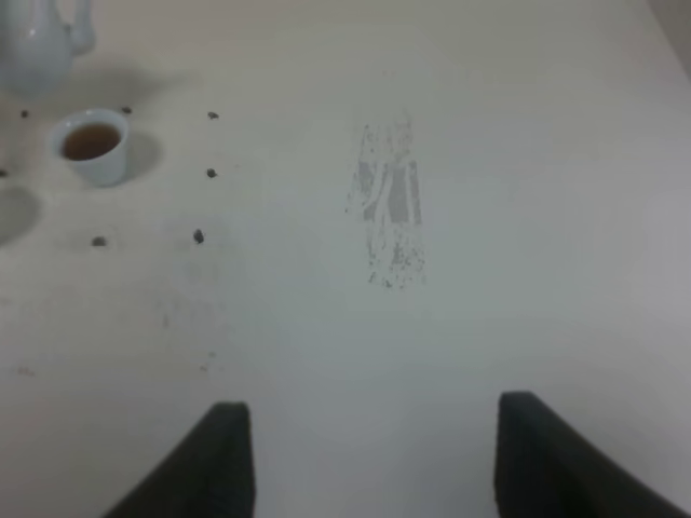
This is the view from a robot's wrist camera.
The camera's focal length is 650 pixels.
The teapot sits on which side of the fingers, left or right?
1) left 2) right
1

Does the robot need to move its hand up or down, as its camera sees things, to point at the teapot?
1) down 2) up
2

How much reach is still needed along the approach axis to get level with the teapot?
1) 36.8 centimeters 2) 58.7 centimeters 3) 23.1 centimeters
1

